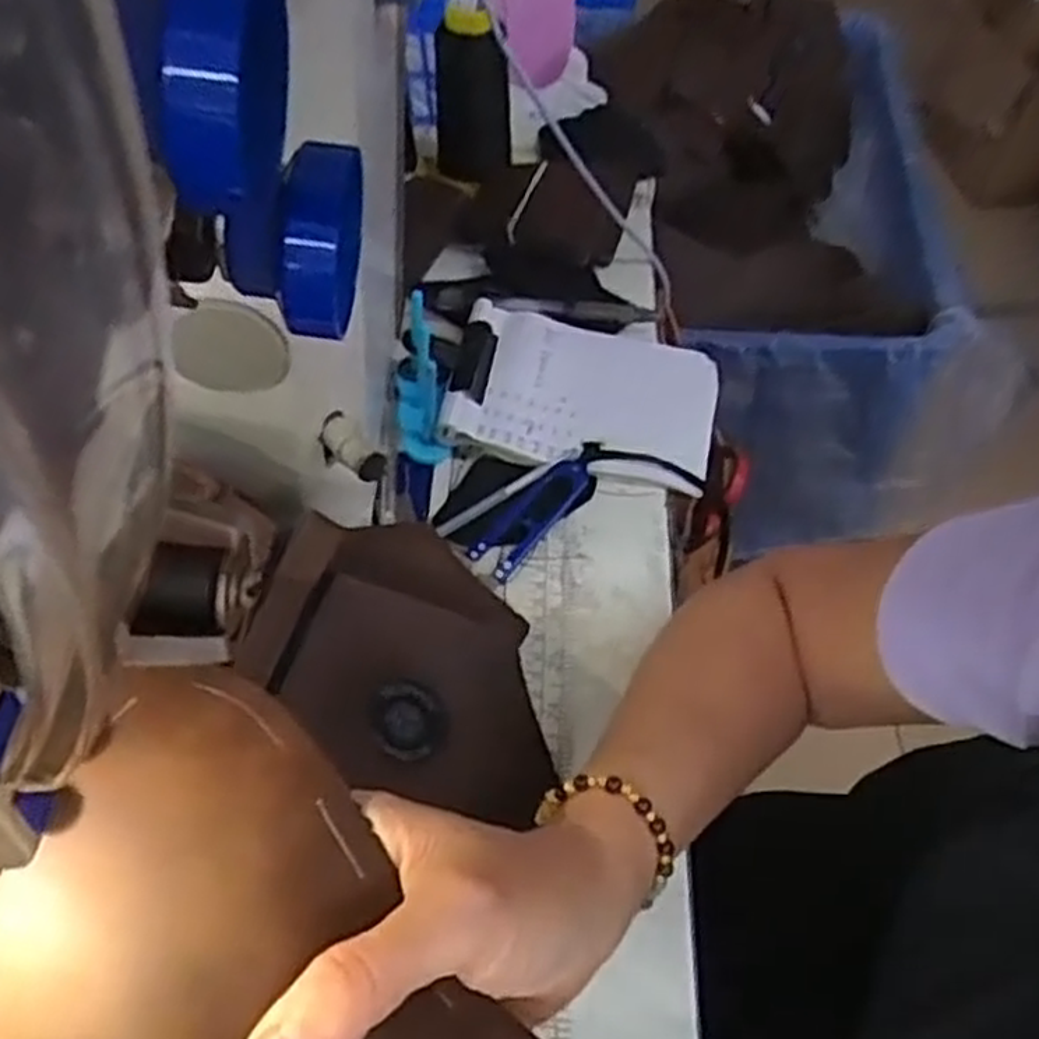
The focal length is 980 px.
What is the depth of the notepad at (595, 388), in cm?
55.3
